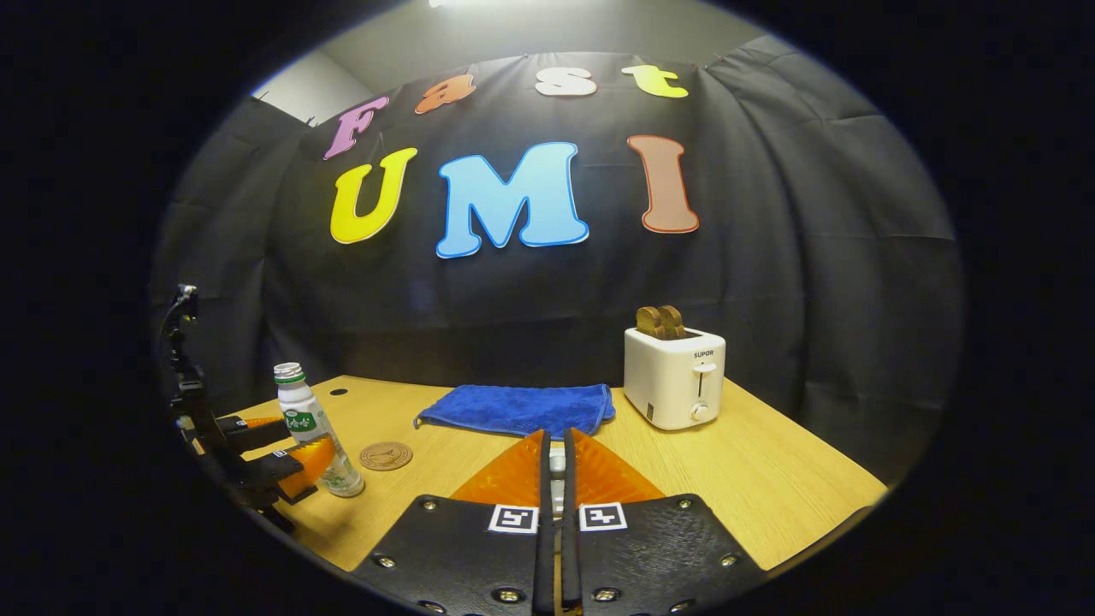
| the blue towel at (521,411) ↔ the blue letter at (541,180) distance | 57.9 cm |
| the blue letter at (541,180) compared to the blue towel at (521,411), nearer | The blue towel |
